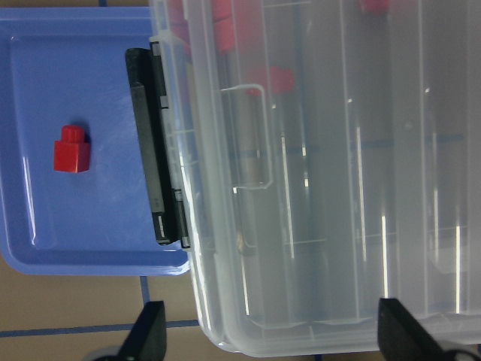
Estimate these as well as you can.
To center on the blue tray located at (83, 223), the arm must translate left.
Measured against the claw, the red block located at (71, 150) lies left.
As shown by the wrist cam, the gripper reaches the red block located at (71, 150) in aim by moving up.
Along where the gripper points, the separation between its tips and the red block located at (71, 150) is 10.9 inches.
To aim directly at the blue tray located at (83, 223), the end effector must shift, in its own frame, down.
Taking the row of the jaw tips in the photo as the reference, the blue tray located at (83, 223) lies above it.
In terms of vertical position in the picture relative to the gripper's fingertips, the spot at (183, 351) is further down.
